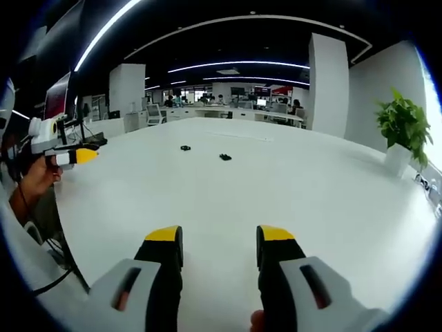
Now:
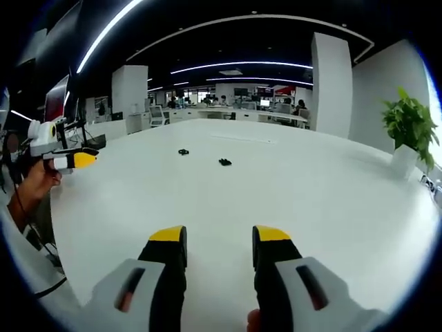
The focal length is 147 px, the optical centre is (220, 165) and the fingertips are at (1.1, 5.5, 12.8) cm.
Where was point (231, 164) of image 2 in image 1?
[231, 160]
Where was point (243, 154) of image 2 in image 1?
[243, 152]
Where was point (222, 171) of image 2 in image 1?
[222, 168]
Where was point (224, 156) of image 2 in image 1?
[224, 152]
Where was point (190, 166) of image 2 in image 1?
[190, 163]
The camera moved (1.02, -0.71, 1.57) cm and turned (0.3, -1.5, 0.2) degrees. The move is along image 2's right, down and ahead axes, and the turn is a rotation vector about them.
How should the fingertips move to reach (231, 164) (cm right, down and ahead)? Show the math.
Match in image 1: (231, 160)
Lens distortion: small
Corrected for the turn = (231, 160) rotated by (-0.3, 1.5, -0.2) degrees = (235, 161)
Parallax in x = 235 - 231 = 4 px, too small to triangulate
Depth ≈ 31.9 cm
Right of the camera = (x - centre x) × depth / focal length = (231 - 220) × 31.9 / 147 = 2.4 cm
Down from the camera = (y - centre y) × depth / focal length = (164 - 165) × 31.9 / 147 = -0.2 cm
Offset = (right, down, depth) - fingertips = (2.4, -0.2, 31.9) - (1.1, 5.5, 12.8) = (1.3, -5.7, 19.1) cm
If I closed now, would that point be between the fingertips? no
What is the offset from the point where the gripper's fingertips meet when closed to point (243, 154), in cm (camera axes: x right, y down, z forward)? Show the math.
Match in image 1: (243, 152)
Lens distortion: small
Corrected for the turn = (243, 152) rotated by (-0.3, 1.5, -0.2) degrees = (247, 153)
Parallax in x = 247 - 243 = 4 px, too small to triangulate
Depth ≈ 37.7 cm
Right of the camera = (x - centre x) × depth / focal length = (243 - 220) × 37.7 / 147 = 5.9 cm
Down from the camera = (y - centre y) × depth / focal length = (154 - 165) × 37.7 / 147 = -2.8 cm
Offset = (right, down, depth) - fingertips = (5.9, -2.8, 37.7) - (1.1, 5.5, 12.8) = (4.8, -8.3, 24.9) cm
If I closed now, would that point be between the fingertips? no
